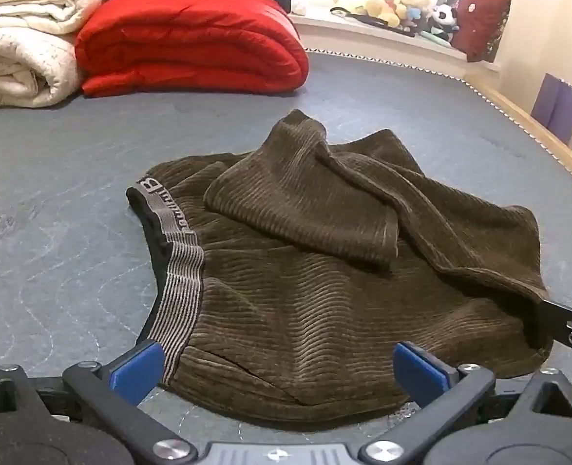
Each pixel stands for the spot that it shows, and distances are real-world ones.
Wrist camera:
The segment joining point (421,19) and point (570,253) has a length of 1.3 metres.
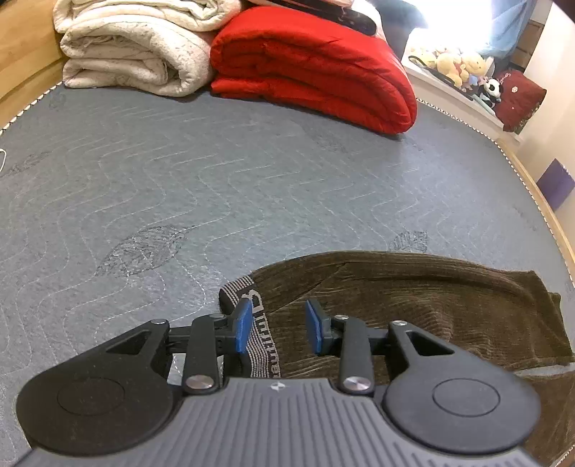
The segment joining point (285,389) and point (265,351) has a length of 0.2 metres.
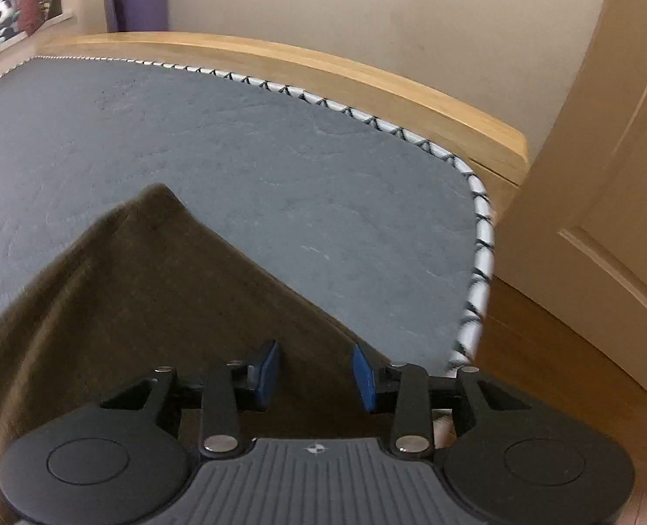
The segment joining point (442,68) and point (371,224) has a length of 0.6 metres.
